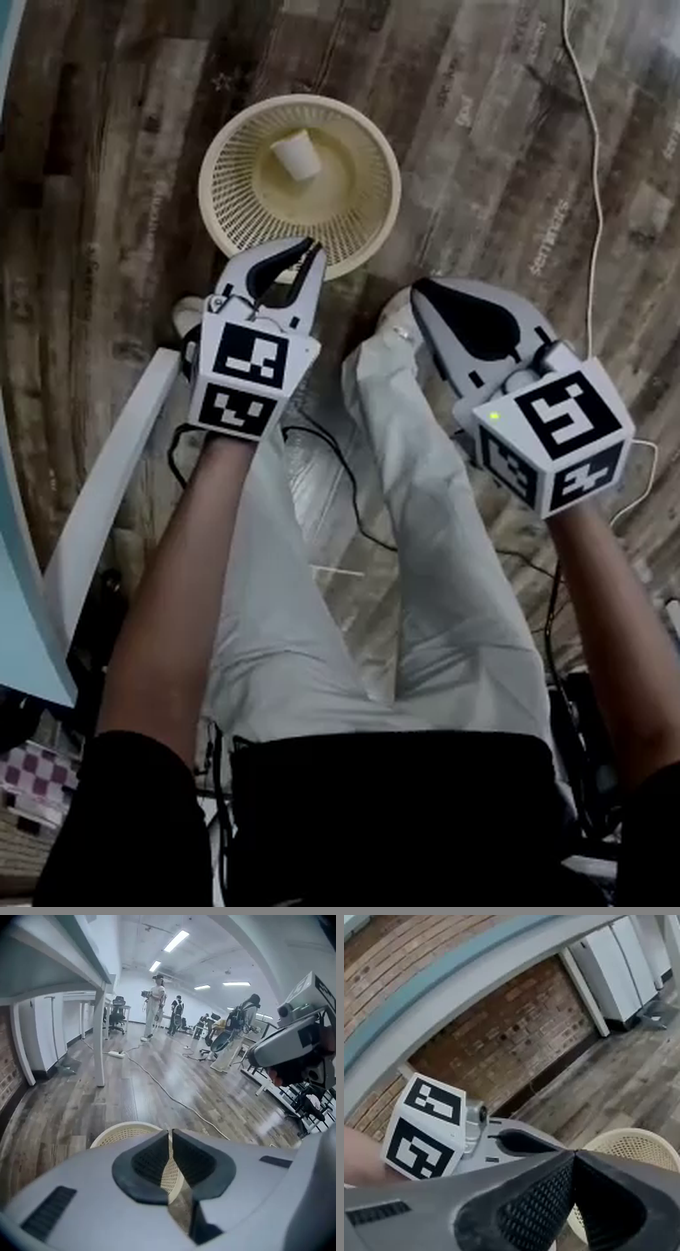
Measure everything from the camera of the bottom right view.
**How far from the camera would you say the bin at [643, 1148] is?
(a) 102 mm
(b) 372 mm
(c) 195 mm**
(b) 372 mm

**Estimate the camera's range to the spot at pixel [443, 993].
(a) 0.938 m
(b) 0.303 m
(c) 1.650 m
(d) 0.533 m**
(b) 0.303 m

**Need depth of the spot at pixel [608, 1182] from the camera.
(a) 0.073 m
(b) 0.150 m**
(a) 0.073 m

